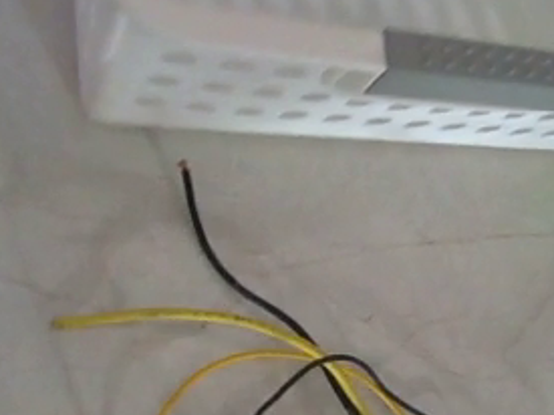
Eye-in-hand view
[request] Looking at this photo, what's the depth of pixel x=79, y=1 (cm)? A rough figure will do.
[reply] 23 centimetres.
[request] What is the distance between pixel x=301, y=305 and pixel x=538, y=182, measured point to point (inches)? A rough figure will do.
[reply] Close to 5 inches.
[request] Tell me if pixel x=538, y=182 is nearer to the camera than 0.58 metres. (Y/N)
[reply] Y
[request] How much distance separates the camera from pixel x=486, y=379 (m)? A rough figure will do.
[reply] Looks like 0.27 metres.
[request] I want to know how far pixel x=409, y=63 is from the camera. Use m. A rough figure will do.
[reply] 0.19 metres.
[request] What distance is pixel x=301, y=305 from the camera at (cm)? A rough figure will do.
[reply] Depth: 25 centimetres.
